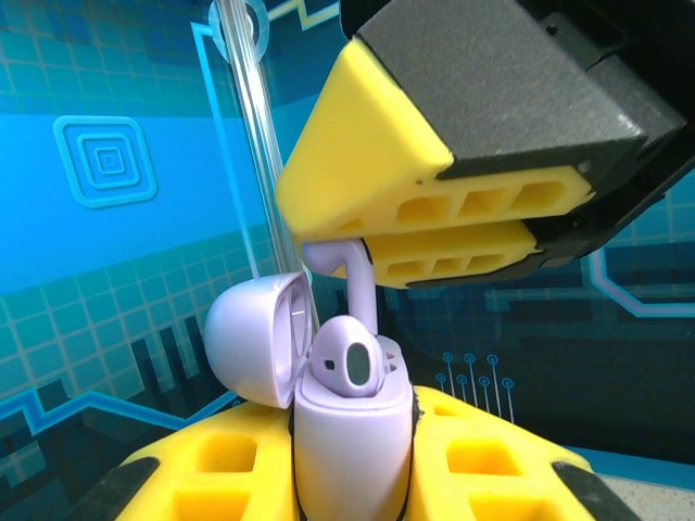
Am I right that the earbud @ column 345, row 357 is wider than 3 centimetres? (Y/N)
N
